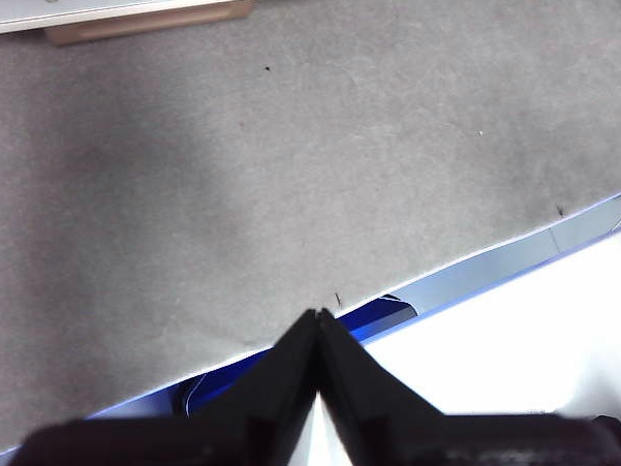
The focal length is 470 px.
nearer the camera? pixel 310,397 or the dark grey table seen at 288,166 pixel 310,397
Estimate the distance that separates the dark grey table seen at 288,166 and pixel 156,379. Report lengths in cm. Close to 16 centimetres.
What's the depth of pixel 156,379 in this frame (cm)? 28 centimetres from the camera.
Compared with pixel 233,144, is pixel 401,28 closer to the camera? nope
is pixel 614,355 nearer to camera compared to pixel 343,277 nope
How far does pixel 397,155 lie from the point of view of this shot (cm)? Roughly 36 centimetres.
